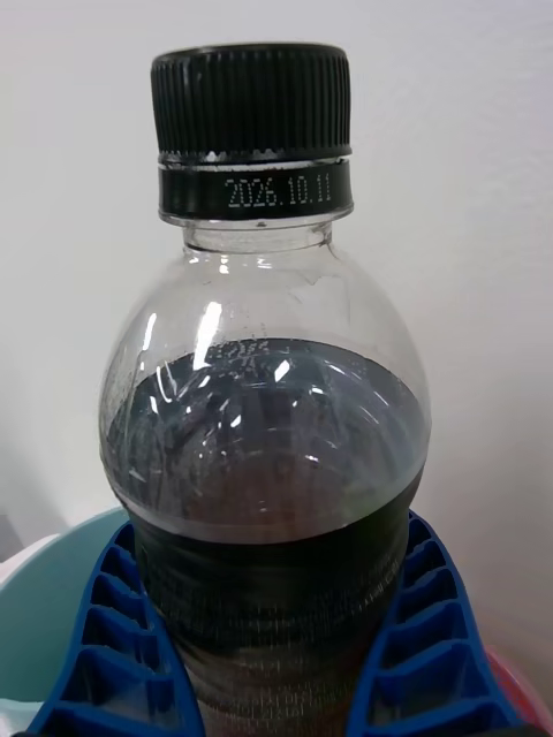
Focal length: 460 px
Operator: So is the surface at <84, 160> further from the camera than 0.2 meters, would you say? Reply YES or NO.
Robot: YES
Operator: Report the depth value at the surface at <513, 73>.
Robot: Estimated at 0.248 meters.
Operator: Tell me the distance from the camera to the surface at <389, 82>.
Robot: 0.275 meters.
